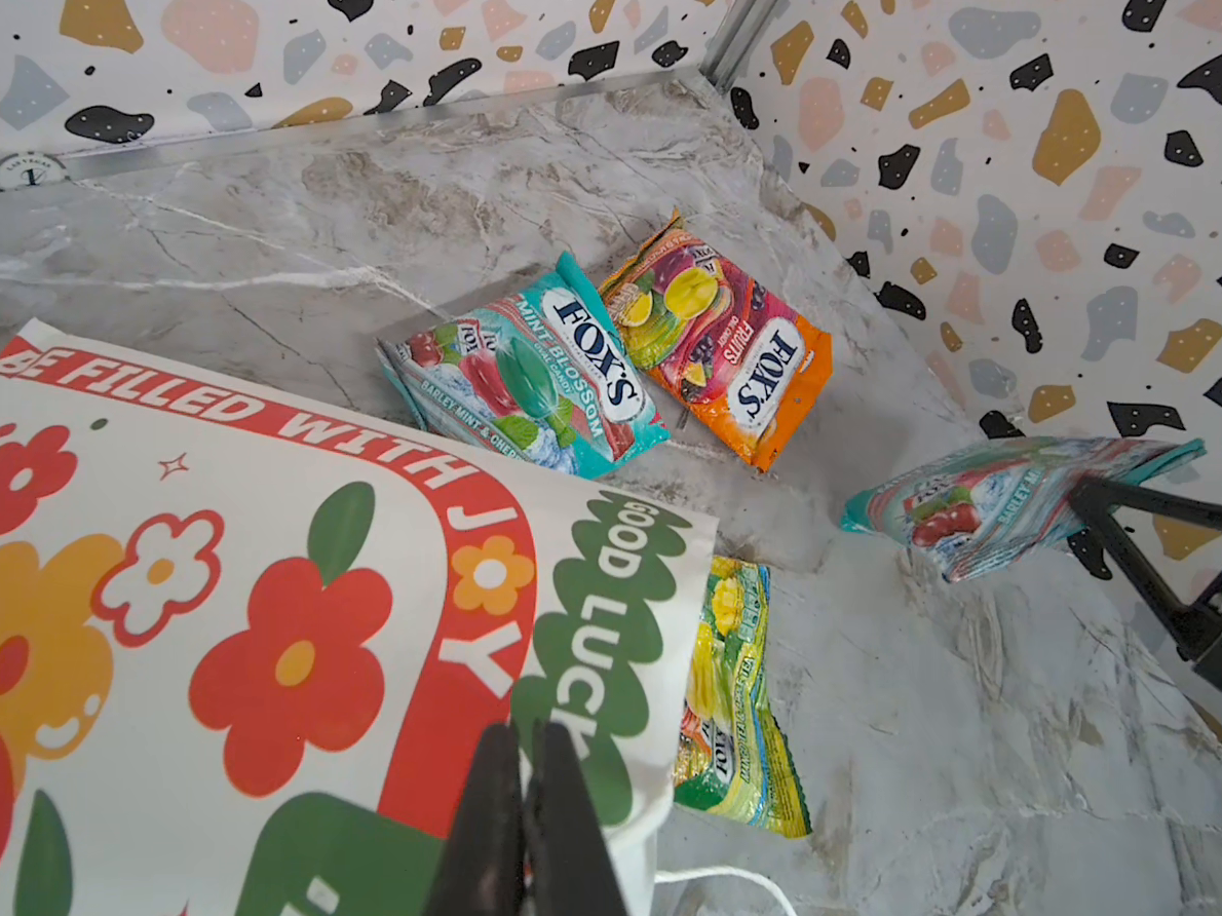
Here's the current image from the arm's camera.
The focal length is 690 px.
[request] If the teal packet at (517,379) rolls and bumps the orange packet at (715,336), does the orange packet at (715,336) get pushed left or right as the camera sees it?
[reply] right
[request] If a cloth were dragged sideways across the view toward the left, which would be the final one it met, the teal packet at (517,379) or the orange packet at (715,336)?
[reply] the teal packet
